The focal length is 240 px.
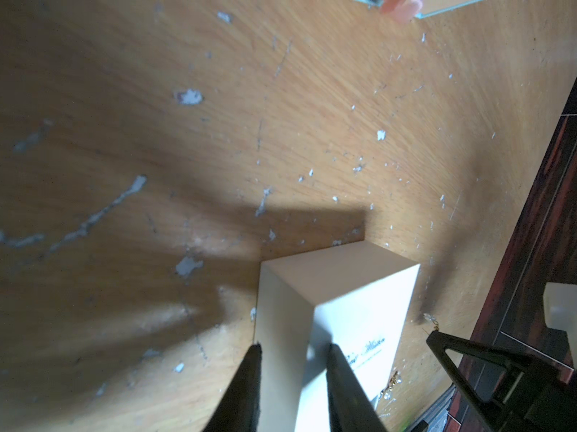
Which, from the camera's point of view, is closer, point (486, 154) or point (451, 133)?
point (451, 133)

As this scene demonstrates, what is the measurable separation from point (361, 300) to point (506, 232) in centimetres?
54.9

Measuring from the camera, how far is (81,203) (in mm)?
64

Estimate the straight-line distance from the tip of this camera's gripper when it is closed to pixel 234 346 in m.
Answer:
0.030

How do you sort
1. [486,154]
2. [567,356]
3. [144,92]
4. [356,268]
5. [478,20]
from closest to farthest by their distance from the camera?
1. [144,92]
2. [356,268]
3. [478,20]
4. [486,154]
5. [567,356]

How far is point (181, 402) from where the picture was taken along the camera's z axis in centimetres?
10.1

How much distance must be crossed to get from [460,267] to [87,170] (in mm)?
393

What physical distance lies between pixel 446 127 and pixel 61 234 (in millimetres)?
230

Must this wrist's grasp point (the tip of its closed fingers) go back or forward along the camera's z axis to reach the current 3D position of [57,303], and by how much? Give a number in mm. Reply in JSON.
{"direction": "back", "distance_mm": 29}

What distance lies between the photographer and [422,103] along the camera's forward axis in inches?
6.19

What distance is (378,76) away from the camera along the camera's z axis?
0.124 metres

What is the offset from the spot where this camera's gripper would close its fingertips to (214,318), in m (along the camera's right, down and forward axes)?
(-0.030, -0.011, 0.005)

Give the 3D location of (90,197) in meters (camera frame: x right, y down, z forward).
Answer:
(-0.054, -0.005, 0.065)

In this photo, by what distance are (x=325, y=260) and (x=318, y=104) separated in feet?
0.218

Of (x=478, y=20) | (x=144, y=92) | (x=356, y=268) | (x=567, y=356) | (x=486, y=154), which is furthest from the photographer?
(x=567, y=356)

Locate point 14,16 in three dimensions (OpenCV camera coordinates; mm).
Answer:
(-57, -39, 50)

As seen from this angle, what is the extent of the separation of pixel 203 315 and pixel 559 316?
0.934ft

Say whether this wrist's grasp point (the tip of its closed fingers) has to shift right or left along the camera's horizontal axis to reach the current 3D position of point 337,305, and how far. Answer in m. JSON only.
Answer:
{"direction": "right", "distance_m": 0.019}

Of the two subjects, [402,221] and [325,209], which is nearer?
[325,209]

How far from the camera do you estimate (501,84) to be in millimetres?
238

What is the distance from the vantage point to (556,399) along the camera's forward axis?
16.7 centimetres

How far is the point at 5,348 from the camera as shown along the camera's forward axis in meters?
0.062

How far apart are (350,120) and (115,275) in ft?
0.372

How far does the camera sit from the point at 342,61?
10.7 cm

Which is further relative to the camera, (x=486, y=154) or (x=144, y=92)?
(x=486, y=154)

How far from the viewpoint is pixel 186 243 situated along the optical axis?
8.5 cm

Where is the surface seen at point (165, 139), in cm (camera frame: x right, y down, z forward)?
(-3.7, -2.2, 7.2)
